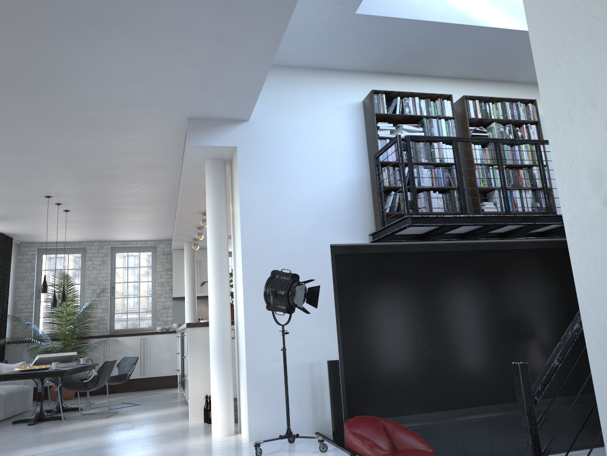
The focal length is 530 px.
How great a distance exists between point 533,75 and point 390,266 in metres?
3.20

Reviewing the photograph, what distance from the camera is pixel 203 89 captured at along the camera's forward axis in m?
5.04

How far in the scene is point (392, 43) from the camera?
19.0 feet

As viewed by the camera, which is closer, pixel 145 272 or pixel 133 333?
pixel 133 333

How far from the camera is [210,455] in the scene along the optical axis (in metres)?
4.60

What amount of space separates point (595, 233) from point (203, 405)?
6.31m

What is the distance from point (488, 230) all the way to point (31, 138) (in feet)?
16.9

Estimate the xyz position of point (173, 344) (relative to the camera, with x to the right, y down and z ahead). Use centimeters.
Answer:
(-281, 299, 1140)

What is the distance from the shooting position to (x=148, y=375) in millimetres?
11123

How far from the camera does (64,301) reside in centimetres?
876

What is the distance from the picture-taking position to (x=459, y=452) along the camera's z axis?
18.4 feet

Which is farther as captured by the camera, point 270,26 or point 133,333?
point 133,333

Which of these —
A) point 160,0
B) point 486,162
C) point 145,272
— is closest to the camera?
point 160,0

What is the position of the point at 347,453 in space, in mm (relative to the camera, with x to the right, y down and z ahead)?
(358, 2024, 4321)

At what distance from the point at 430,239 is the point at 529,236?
1356 millimetres

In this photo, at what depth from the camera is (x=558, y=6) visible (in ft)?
3.70

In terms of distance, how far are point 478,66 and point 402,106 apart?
1180mm

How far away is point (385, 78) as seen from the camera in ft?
21.1

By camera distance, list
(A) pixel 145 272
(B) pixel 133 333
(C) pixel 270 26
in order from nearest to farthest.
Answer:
(C) pixel 270 26, (B) pixel 133 333, (A) pixel 145 272

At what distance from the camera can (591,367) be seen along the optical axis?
1044 millimetres

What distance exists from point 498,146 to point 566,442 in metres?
3.45

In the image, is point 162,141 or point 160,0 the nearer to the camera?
point 160,0

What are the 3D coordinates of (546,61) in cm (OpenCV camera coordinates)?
(54, -32, 116)
